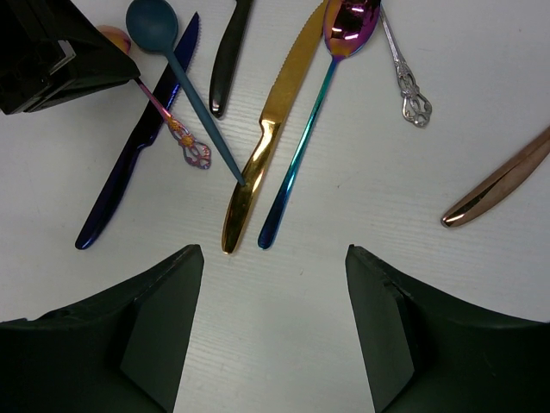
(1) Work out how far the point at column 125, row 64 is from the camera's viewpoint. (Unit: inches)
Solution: 9.8 in.
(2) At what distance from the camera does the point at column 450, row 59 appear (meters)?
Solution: 0.245 m.
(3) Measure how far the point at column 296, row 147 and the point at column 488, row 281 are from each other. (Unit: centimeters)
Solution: 16.2 cm.
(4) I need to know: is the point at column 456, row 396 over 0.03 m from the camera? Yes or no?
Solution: Yes.
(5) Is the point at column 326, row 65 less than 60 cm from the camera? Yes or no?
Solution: Yes.
